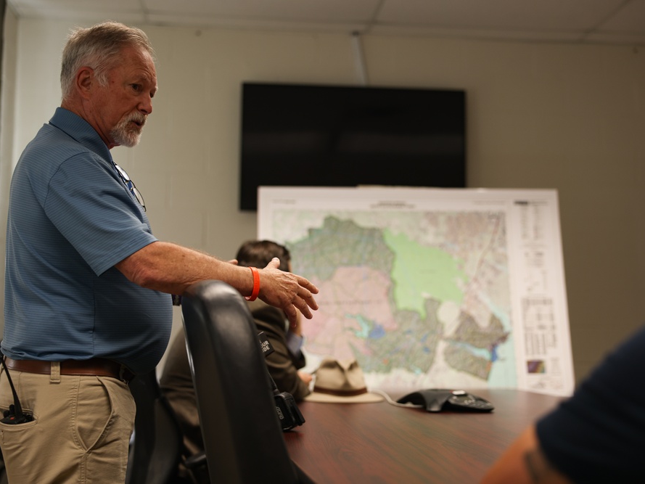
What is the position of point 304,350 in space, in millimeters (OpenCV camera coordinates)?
(-85, 514, 3136)

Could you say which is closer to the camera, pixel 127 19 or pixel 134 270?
pixel 134 270

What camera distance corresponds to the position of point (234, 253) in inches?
150

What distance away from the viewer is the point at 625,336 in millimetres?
3966

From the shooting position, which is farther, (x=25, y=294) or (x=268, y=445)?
(x=25, y=294)

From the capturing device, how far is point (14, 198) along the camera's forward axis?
1454mm

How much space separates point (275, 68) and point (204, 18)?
488 millimetres

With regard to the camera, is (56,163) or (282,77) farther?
(282,77)

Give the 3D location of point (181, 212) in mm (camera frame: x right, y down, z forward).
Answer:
(-805, -165, 3790)

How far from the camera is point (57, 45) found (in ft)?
12.3

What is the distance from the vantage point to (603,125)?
162 inches

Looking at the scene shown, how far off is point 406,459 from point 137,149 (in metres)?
3.06

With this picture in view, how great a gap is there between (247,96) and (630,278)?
2.56 meters

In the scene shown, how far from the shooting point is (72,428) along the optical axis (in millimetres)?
1362

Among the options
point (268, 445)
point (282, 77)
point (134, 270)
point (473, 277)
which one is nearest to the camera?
point (268, 445)

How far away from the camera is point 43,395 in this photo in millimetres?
1367

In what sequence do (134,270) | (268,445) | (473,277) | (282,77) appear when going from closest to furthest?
(268,445) → (134,270) → (473,277) → (282,77)

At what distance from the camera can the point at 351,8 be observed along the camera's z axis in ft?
12.1

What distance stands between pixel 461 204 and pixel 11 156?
243 centimetres

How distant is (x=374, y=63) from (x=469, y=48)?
614 millimetres

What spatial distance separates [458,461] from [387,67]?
128 inches

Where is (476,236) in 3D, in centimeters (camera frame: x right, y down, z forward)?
(79, -3, 340)

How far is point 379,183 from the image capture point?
12.8 ft
